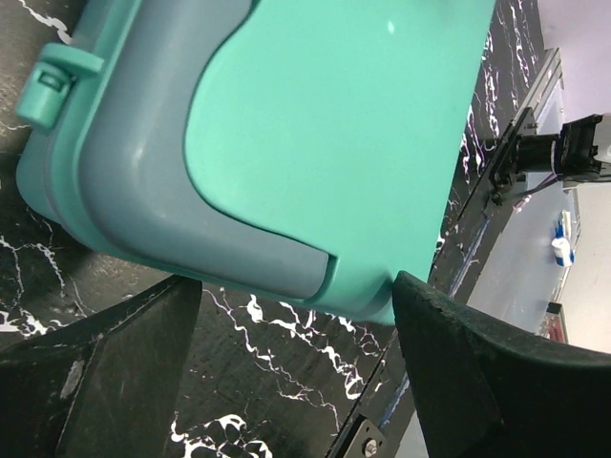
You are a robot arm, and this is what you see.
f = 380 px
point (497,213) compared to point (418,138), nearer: point (418,138)
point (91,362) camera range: 74mm
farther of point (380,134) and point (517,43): point (517,43)
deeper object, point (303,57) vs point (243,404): point (243,404)
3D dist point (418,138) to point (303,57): 66mm
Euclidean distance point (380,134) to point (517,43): 648mm
